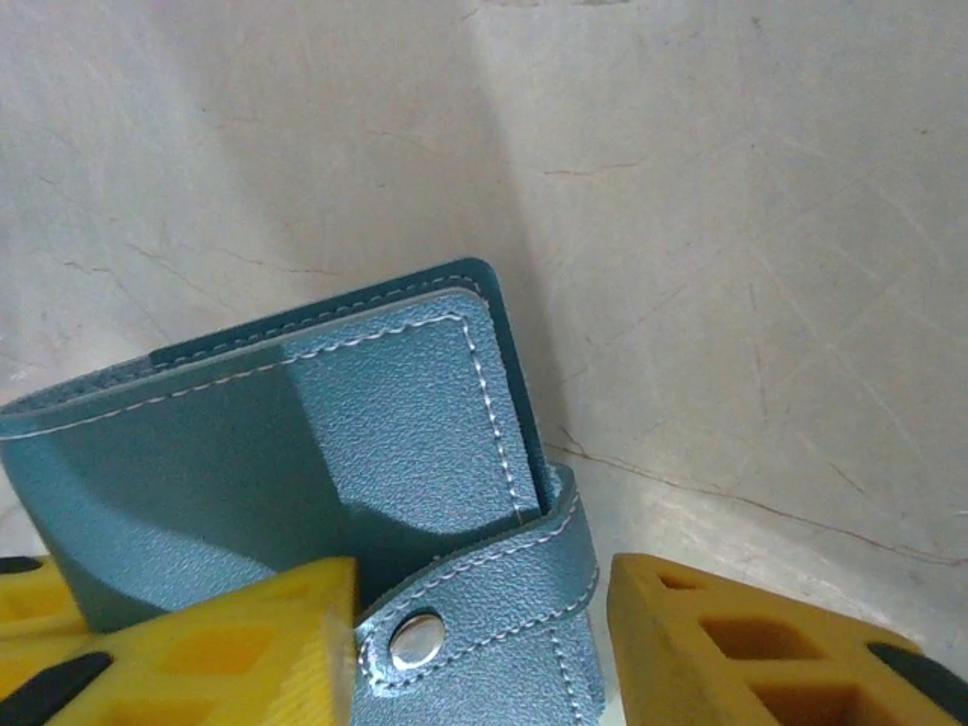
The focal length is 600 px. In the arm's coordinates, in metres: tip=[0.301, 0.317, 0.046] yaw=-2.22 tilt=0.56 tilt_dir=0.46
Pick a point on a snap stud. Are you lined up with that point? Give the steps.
Snap stud: at (416, 639)
Where the gripper would land: (486, 589)
Gap right in the picture ≈ -0.006 m
Gap up in the picture ≈ -0.005 m
Picture right, in the arm's axes = (cos(yaw), sin(yaw)) = (cos(-2.22), sin(-2.22)) = (-0.605, -0.797)
Picture up, in the arm's axes = (-sin(yaw), cos(yaw)) = (0.797, -0.605)
Move = gap right · picture right + gap up · picture up = -0.006 · (-0.605, -0.797) + (-0.005) · (0.797, -0.605) = (0.000, 0.008) m
New position = tip + move = (0.301, 0.317) + (0.000, 0.008) = (0.301, 0.325) m
Length of the move = √(0.000² + 0.008²) = 0.008 m
Lined up (within 0.02 m)? 0.008 < 0.02, so yes
